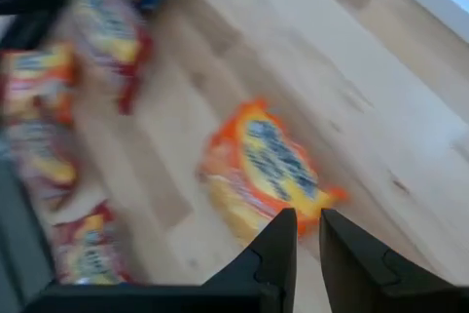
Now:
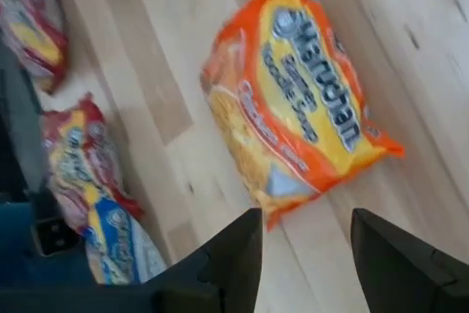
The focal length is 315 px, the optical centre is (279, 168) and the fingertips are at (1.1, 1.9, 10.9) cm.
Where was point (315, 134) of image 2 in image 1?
[287, 195]
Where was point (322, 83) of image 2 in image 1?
[287, 162]
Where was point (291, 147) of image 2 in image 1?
[273, 208]
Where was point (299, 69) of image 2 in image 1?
[270, 155]
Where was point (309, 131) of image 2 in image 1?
[283, 194]
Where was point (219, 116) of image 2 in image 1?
[216, 197]
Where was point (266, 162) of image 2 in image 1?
[256, 223]
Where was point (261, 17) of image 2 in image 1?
[238, 128]
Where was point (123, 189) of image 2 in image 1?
[131, 277]
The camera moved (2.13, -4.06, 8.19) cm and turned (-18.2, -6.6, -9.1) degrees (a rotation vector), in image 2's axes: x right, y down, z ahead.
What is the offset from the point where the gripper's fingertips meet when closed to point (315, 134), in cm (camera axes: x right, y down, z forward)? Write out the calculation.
Match in image 1: (287, 195)
Lens distortion: small
With the camera's turn undone = (287, 195) rotated by (18.2, 6.6, 9.1) degrees = (328, 98)
Disparity in y = 98 - 134 = -36 px
Pixels from centre = 98 - 168 = -70 px
Depth = (focal length · move down - pixels from centre · move ahead) / disparity = (315 · (-4.06) - (-70) · 8.19) / (-36) = (-1278.9 - (-573.3)) / (-36) = -705.6 / (-36) = 19.6 cm
Right of the camera = (x - centre x) · depth / focal length = (315 - 279) · 19.6 / 315 = 2.2 cm
Down from the camera = (y - centre y) · depth / focal length = (134 - 168) · 19.6 / 315 = -2.1 cm
From the fingertips = (right, down, depth) - fingertips = (2.2, -2.1, 19.6) - (1.1, 1.9, 10.9) = (1.1, -4.0, 8.7) cm
Between the fingers? no
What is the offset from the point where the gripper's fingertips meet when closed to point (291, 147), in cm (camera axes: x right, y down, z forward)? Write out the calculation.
Match in image 1: (273, 208)
Lens distortion: small
With the camera's turn undone = (273, 208) rotated by (18.2, 6.6, 9.1) degrees = (311, 109)
Disparity in y = 109 - 147 = -38 px
Pixels from centre = 109 - 168 = -59 px
Depth = (focal length · move down - pixels from centre · move ahead) / disparity = (315 · (-4.06) - (-59) · 8.19) / (-38) = (-1278.9 - (-483.21)) / (-38) = -795.69 / (-38) = 20.9 cm
Right of the camera = (x - centre x) · depth / focal length = (291 - 279) · 20.9 / 315 = 0.8 cm
Down from the camera = (y - centre y) · depth / focal length = (147 - 168) · 20.9 / 315 = -1.4 cm
From the fingertips = (right, down, depth) - fingertips = (0.8, -1.4, 20.9) - (1.1, 1.9, 10.9) = (-0.3, -3.3, 10.0) cm
Between the fingers? no
